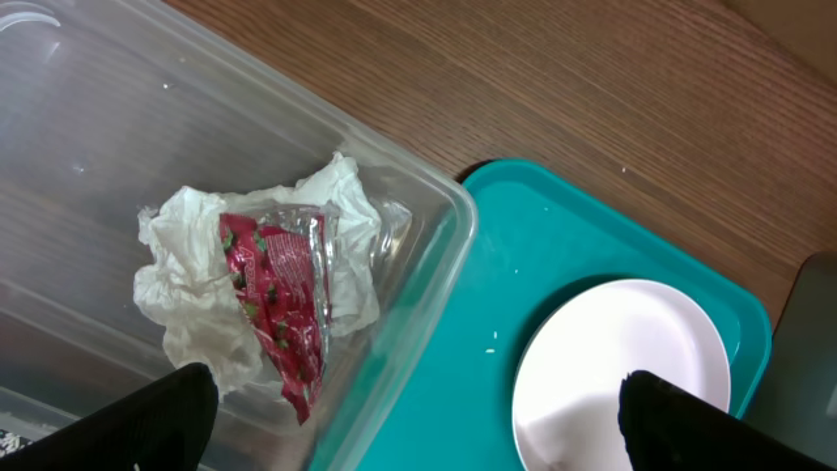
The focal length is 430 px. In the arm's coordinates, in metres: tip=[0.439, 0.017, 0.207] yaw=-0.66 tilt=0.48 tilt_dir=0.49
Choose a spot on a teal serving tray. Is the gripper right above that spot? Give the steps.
Teal serving tray: pixel (556, 244)
Going straight down, the gripper lands at: (360, 283)
Gap right in the picture ≈ 0.153 m
Gap up in the picture ≈ 0.024 m
Picture right, in the arm's axes = (cos(yaw), sin(yaw)) = (cos(-0.66), sin(-0.66)) = (0.790, -0.613)
Picture up, in the arm's axes = (-sin(yaw), cos(yaw)) = (0.613, 0.790)
Move = gap right * picture right + gap up * picture up = 0.153 * (0.790, -0.613) + 0.024 * (0.613, 0.790) = (0.136, -0.075) m
New position = tip + move = (0.439, 0.017) + (0.136, -0.075) = (0.575, -0.058) m
Length of the move = sqrt(0.136^2 + (-0.075)^2) = 0.155 m
Lined up (within 0.02 m)? 0.155 >= 0.02, so no
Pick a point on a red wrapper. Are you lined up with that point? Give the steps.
Red wrapper: pixel (277, 244)
Going straight down, the gripper lands at: (360, 283)
Gap right in the picture ≈ -0.047 m
Gap up in the picture ≈ 0.025 m
Picture right, in the arm's axes = (cos(yaw), sin(yaw)) = (cos(-0.66), sin(-0.66)) = (0.790, -0.613)
Picture up, in the arm's axes = (-sin(yaw), cos(yaw)) = (0.613, 0.790)
Move = gap right * picture right + gap up * picture up = -0.047 * (0.790, -0.613) + 0.025 * (0.613, 0.790) = (-0.022, 0.049) m
New position = tip + move = (0.439, 0.017) + (-0.022, 0.049) = (0.417, 0.066) m
Length of the move = sqrt((-0.022)^2 + 0.049^2) = 0.054 m
Lined up (within 0.02 m)? 0.054 >= 0.02, so no
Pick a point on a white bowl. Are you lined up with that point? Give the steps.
White bowl: pixel (632, 326)
Going straight down, the gripper lands at: (360, 283)
Gap right in the picture ≈ 0.218 m
Gap up in the picture ≈ -0.041 m
Picture right, in the arm's axes = (cos(yaw), sin(yaw)) = (cos(-0.66), sin(-0.66)) = (0.790, -0.613)
Picture up, in the arm's axes = (-sin(yaw), cos(yaw)) = (0.613, 0.790)
Move = gap right * picture right + gap up * picture up = 0.218 * (0.790, -0.613) + (-0.041) * (0.613, 0.790) = (0.147, -0.166) m
New position = tip + move = (0.439, 0.017) + (0.147, -0.166) = (0.586, -0.149) m
Length of the move = sqrt(0.147^2 + (-0.166)^2) = 0.222 m
Lined up (within 0.02 m)? 0.222 >= 0.02, so no
